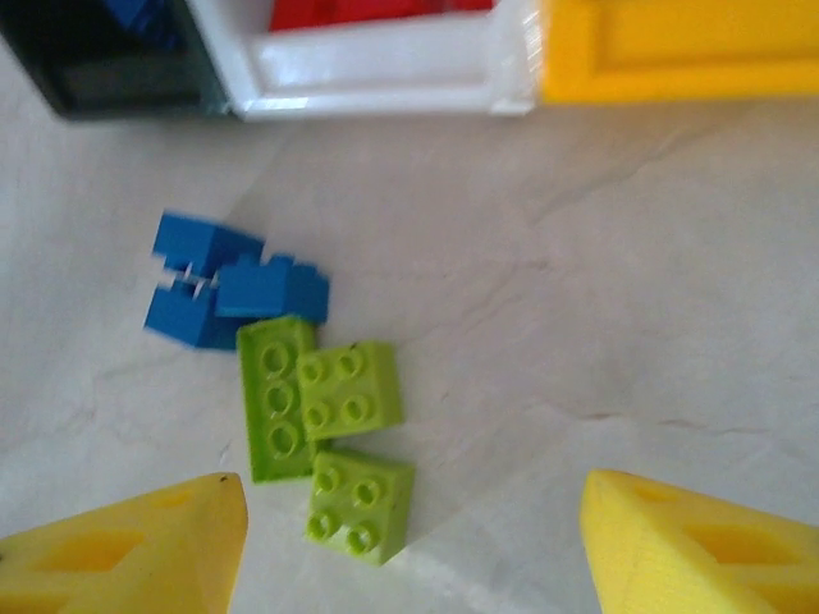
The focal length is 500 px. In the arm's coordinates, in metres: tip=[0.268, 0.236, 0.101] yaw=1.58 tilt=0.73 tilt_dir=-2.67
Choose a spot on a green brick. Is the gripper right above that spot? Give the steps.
Green brick: at (362, 491)
Spot straight below the gripper: (507, 452)
Error right in the picture: about -0.046 m
Error up in the picture: about -0.013 m
Picture right, in the arm's axes = (cos(yaw), sin(yaw)) = (cos(1.58), sin(1.58)) = (-0.009, 1.000)
Picture up, in the arm's axes = (-sin(yaw), cos(yaw)) = (-1.000, -0.009)
Move = error right * picture right + error up * picture up = -0.046 * (-0.009, 1.000) + (-0.013) * (-1.000, -0.009) = (0.013, -0.046) m
New position = tip + move = (0.268, 0.236) + (0.013, -0.046) = (0.281, 0.190) m
Distance to move = sqrt(0.013^2 + (-0.046)^2) = 0.048 m
Lined up (within 0.02 m)? 0.048 >= 0.02, so no
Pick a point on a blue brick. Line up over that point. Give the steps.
Blue brick: at (277, 288)
Spot straight below the gripper: (507, 452)
Error right in the picture: about -0.075 m
Error up in the picture: about 0.059 m
Picture right, in the arm's axes = (cos(yaw), sin(yaw)) = (cos(1.58), sin(1.58)) = (-0.009, 1.000)
Picture up, in the arm's axes = (-sin(yaw), cos(yaw)) = (-1.000, -0.009)
Move = error right * picture right + error up * picture up = -0.075 * (-0.009, 1.000) + 0.059 * (-1.000, -0.009) = (-0.058, -0.076) m
New position = tip + move = (0.268, 0.236) + (-0.058, -0.076) = (0.210, 0.160) m
Distance to move = sqrt((-0.058)^2 + (-0.076)^2) = 0.096 m
Already lined up (within 0.02 m)? 0.096 >= 0.02, so no
